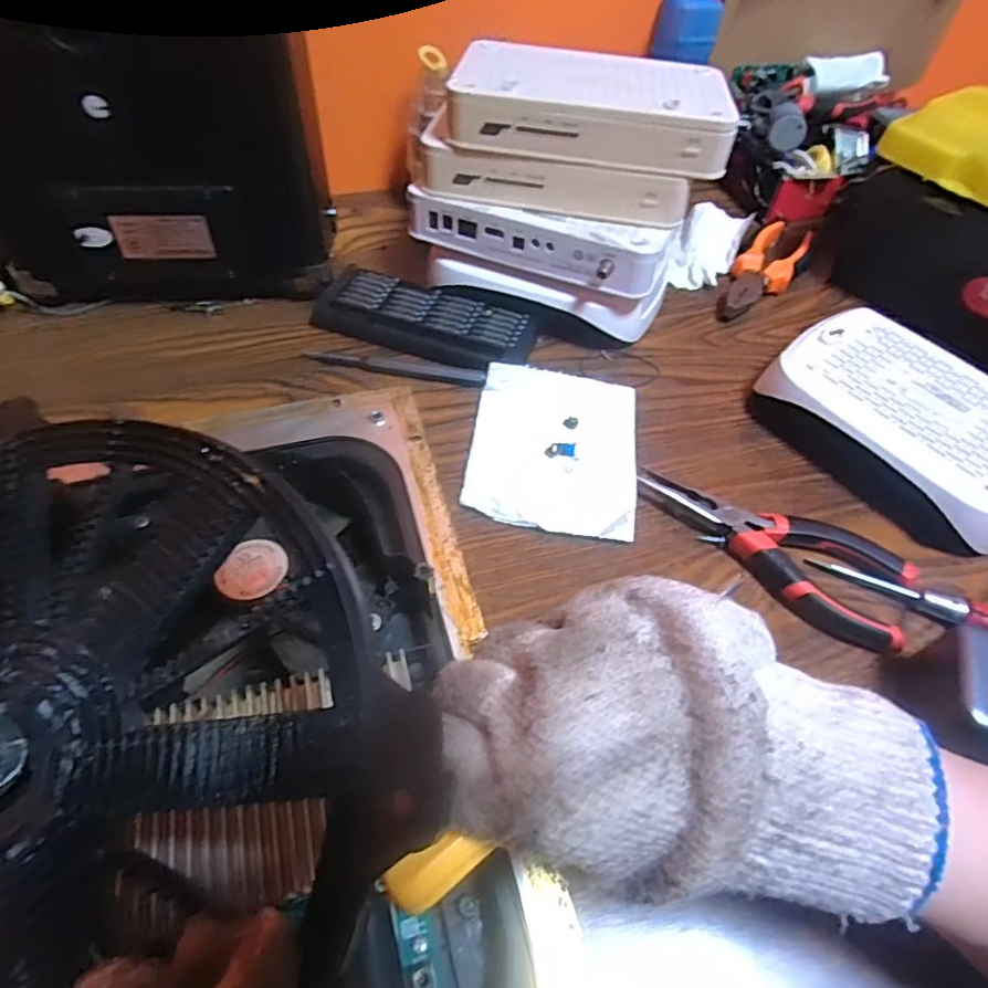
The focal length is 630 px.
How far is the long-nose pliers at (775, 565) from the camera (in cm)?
35.5
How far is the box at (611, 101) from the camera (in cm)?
41.8
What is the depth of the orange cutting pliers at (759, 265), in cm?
51.2
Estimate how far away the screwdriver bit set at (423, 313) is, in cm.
45.5
